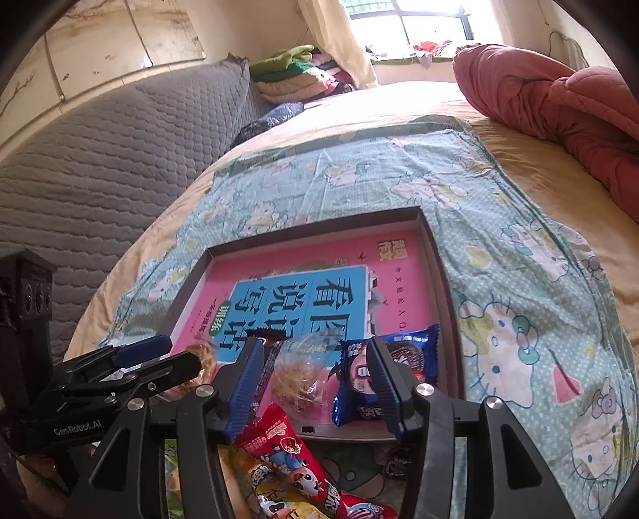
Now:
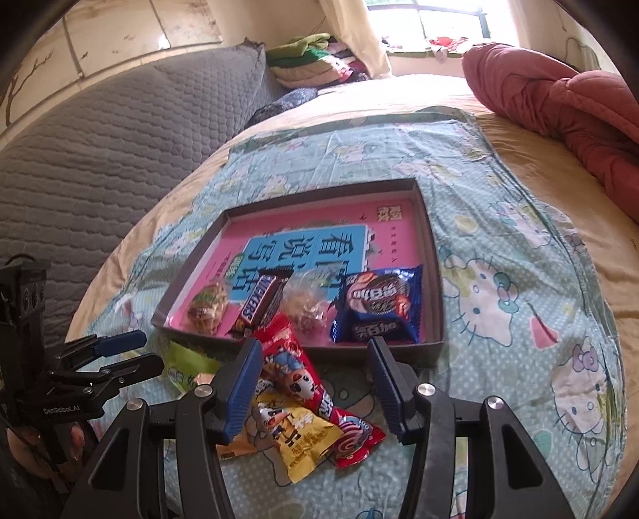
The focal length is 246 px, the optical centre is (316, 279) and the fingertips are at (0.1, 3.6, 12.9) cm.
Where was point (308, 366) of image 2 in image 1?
[309, 462]
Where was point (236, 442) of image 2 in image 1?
out of view
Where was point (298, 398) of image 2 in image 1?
[302, 492]
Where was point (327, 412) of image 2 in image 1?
[334, 506]
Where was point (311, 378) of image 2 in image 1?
[314, 476]
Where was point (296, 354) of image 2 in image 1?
[295, 452]
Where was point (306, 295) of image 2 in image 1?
[302, 374]
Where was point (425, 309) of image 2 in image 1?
[441, 378]
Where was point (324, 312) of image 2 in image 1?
[324, 387]
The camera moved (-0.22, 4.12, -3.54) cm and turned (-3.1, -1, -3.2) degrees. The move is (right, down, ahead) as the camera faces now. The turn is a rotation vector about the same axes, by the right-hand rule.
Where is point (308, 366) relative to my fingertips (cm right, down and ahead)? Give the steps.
Same point in image 1: (309, 462)
Lens distortion: too large to triangulate
Depth ≈ 15.2 cm
Right of the camera ≈ -0.5 cm
Down from the camera ≈ 5.6 cm
From the fingertips = (right, down, depth) - fingertips = (-0.5, 5.6, 15.2) - (0.1, 3.6, 12.9) = (-0.6, 2.0, 2.3) cm
Would closing now pinch that exact spot? no
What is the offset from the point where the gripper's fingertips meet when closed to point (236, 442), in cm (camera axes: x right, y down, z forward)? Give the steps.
Same point in image 1: out of view, so can't triangulate
Depth ≈ 15.3 cm
Right of the camera ≈ -6.2 cm
Down from the camera ≈ 12.6 cm
From the fingertips = (right, down, depth) - fingertips = (-6.2, 12.6, 15.3) - (0.1, 3.6, 12.9) = (-6.3, 9.0, 2.4) cm
Would closing now pinch that exact spot? no
